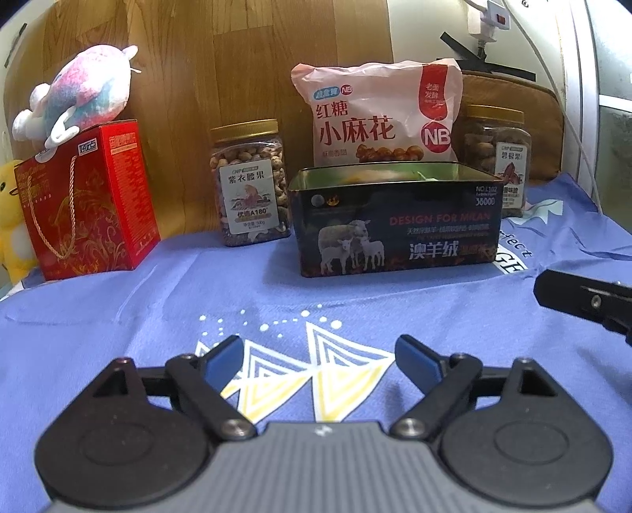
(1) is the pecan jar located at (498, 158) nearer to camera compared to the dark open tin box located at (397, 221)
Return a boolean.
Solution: false
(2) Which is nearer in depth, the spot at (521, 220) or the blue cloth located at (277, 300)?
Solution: the blue cloth located at (277, 300)
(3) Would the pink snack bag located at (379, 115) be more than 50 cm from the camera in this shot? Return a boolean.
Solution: false
